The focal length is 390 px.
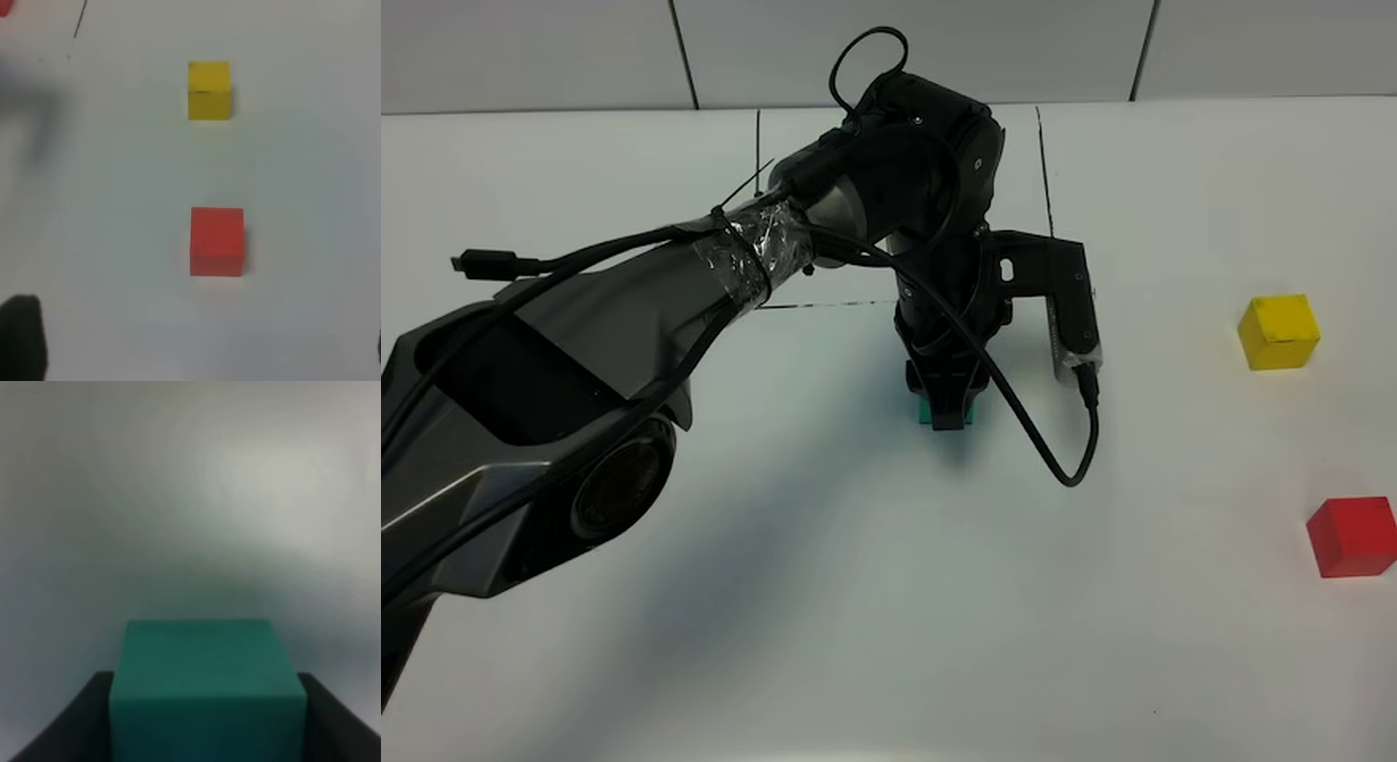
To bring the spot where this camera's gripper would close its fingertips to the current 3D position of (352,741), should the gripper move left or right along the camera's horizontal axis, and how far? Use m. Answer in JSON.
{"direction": "right", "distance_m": 0.025}

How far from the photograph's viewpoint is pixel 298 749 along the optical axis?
0.09 m

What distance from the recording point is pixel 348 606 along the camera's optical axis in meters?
0.12

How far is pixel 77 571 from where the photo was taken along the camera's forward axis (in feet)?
0.36

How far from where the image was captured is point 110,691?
3.35 inches

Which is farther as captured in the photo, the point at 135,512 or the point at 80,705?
the point at 135,512

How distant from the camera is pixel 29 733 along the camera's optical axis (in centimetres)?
13.1

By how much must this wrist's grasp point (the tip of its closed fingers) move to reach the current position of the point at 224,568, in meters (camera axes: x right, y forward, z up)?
(0.005, -0.008, 0.035)

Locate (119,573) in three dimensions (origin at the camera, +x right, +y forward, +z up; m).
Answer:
(-0.020, 0.110, -0.001)

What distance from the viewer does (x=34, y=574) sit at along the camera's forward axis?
4.31 inches

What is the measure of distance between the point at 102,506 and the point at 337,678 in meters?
0.09

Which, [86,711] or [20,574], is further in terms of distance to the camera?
[20,574]

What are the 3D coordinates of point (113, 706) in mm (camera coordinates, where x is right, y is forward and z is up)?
(-15, 81, -27)

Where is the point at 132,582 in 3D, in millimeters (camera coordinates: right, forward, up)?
(-16, 111, -3)

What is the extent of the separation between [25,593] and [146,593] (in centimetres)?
3.4

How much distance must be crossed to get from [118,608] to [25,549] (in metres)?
0.03

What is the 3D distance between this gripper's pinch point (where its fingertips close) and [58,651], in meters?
0.04

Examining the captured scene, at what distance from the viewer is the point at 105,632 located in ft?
0.39

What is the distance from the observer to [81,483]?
0.328ft

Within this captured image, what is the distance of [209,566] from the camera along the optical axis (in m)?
0.11

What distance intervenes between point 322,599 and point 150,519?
5.5cm

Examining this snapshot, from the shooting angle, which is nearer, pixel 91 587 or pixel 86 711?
pixel 86 711

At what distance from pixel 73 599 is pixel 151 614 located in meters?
0.02
